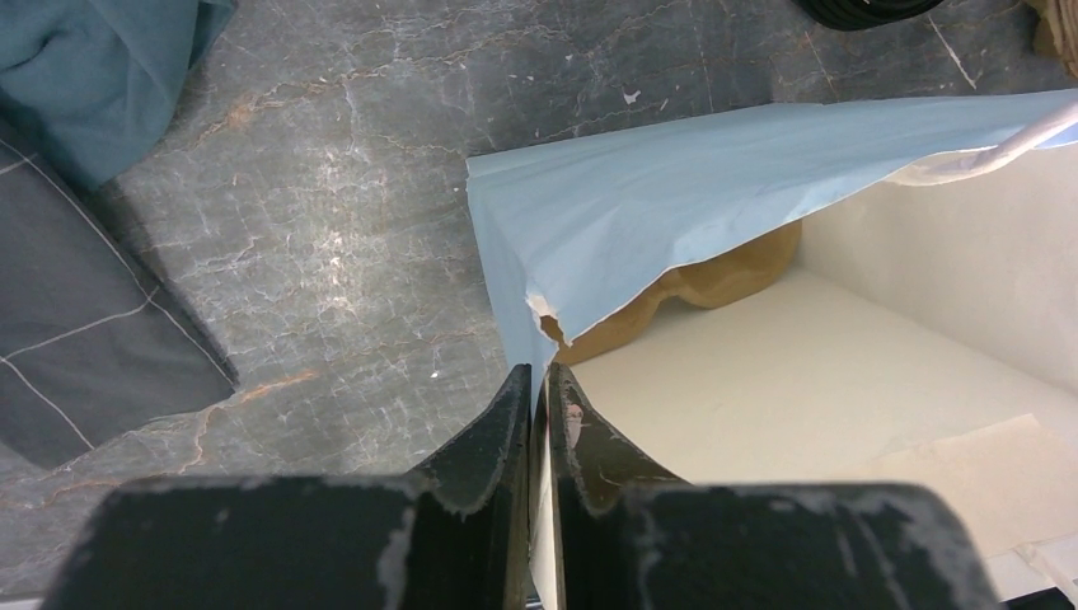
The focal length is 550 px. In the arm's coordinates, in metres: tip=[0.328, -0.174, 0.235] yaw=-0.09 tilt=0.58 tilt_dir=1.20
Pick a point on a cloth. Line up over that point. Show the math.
Cloth: pixel (99, 56)
Where the gripper would land: (481, 226)
Error right in the picture ≈ -0.183 m
Error up in the picture ≈ 0.097 m
Picture right, in the arm's axes = (cos(yaw), sin(yaw)) = (cos(-0.09), sin(-0.09)) = (0.996, -0.090)
Picture up, in the arm's axes = (-sin(yaw), cos(yaw)) = (0.090, 0.996)
Move = error right · picture right + error up · picture up = -0.183 · (0.996, -0.090) + 0.097 · (0.090, 0.996) = (-0.174, 0.113) m
New position = tip + move = (0.328, -0.174) + (-0.174, 0.113) = (0.154, -0.061) m
Length of the move = √((-0.174)² + 0.113²) = 0.207 m
Lined up already (within 0.02 m)? 0.207 ≥ 0.02, so no
